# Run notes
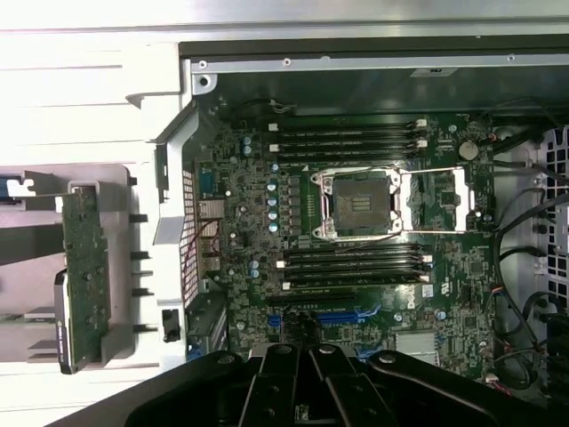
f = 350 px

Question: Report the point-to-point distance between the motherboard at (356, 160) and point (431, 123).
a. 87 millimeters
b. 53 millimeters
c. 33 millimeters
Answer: a.

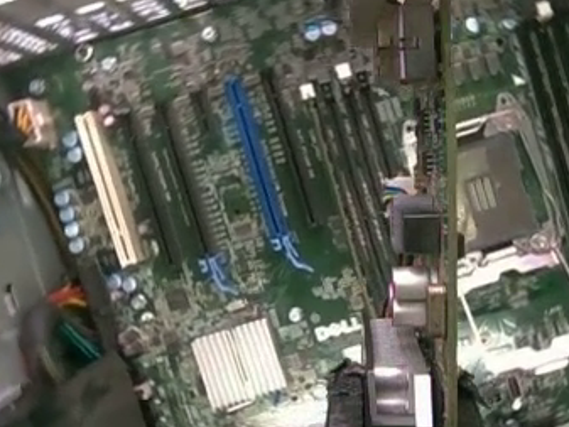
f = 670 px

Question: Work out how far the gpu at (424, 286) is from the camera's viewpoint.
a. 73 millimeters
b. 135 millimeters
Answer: b.

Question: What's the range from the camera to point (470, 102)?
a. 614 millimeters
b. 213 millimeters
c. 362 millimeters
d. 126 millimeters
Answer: c.

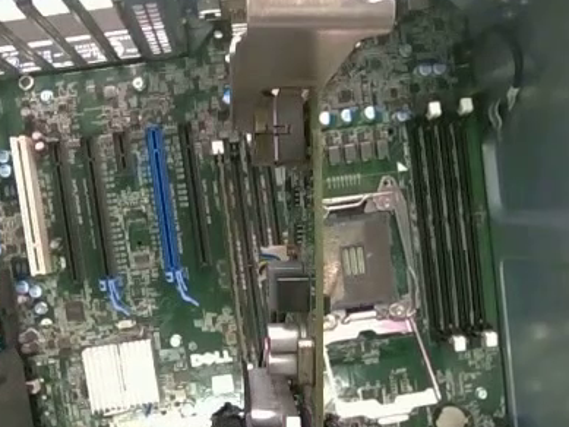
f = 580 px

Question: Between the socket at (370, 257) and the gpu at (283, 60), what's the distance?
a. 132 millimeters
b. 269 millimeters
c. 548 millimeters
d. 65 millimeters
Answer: b.

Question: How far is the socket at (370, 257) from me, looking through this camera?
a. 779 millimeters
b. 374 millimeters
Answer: b.

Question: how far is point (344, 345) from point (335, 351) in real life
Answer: 7 millimeters.

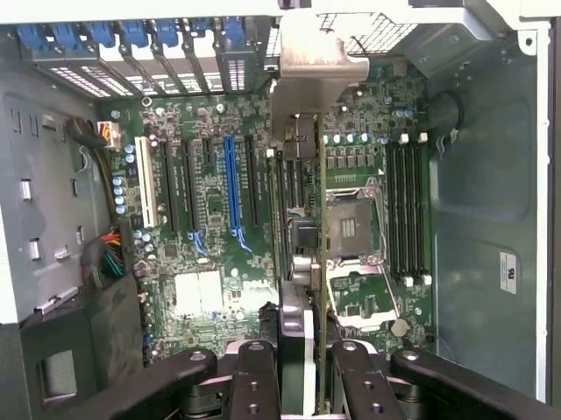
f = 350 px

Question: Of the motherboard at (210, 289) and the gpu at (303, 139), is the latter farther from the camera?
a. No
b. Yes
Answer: a.

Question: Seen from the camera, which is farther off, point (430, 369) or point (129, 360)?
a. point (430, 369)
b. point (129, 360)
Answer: b.

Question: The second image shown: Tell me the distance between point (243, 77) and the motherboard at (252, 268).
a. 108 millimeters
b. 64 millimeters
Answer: a.

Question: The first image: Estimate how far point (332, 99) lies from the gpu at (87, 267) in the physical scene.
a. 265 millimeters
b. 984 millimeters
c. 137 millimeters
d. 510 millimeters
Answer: a.

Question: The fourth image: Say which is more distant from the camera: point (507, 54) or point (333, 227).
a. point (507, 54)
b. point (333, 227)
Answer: b.

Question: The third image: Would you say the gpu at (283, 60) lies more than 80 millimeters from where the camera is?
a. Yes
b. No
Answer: a.

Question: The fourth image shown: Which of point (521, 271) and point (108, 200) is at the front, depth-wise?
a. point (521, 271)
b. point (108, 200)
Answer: a.

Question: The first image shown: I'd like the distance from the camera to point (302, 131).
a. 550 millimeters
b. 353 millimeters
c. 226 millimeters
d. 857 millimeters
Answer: b.

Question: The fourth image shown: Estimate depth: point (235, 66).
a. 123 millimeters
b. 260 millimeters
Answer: b.

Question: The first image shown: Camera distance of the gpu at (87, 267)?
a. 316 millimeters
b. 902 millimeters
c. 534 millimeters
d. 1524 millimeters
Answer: a.

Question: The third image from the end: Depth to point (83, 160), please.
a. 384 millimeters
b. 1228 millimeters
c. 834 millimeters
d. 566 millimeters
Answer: a.

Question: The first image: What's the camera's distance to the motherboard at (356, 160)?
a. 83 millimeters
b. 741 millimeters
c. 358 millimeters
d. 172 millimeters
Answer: c.

